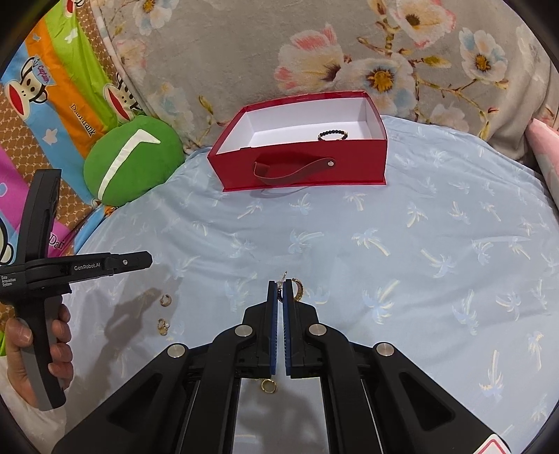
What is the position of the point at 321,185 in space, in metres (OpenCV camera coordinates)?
(0.073, -0.090, 0.384)

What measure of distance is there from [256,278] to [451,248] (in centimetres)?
26.0

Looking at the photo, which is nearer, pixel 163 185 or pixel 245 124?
pixel 245 124

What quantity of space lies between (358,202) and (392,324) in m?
0.205

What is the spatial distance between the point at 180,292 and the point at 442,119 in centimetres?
70.4

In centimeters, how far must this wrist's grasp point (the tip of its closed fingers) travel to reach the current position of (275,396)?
10.9

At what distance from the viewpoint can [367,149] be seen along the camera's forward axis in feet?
1.004

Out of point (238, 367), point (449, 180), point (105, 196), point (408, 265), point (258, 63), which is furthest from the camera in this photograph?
point (105, 196)

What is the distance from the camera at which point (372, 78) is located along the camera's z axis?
38.4 centimetres

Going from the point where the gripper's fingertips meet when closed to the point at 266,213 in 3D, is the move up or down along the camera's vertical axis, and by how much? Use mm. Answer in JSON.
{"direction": "up", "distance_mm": 72}

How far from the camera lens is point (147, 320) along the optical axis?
0.768 ft

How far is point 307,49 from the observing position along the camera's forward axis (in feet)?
1.177

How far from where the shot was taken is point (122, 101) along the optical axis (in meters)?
0.496

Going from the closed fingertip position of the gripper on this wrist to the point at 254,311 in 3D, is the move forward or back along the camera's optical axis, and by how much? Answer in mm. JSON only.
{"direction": "back", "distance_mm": 34}

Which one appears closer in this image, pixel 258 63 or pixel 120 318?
pixel 120 318

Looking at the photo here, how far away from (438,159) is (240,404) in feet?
1.741

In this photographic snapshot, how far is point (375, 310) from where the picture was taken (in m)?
0.195

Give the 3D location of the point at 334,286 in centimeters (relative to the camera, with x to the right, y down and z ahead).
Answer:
(5.9, 5.7, 22.8)

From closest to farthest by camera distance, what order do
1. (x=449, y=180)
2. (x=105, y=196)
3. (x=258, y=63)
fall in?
(x=449, y=180)
(x=258, y=63)
(x=105, y=196)

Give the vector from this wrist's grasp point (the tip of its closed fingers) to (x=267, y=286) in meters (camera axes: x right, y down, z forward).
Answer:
(-0.017, 0.023, 0.117)

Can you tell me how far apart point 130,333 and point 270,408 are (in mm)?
212

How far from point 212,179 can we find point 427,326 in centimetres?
49.1

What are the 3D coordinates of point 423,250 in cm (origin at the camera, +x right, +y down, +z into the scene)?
(18.1, 2.0, 23.3)

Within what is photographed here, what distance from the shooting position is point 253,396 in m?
0.155

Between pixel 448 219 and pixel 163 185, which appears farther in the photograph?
pixel 163 185

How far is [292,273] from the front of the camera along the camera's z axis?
253mm

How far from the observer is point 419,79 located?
1.122ft
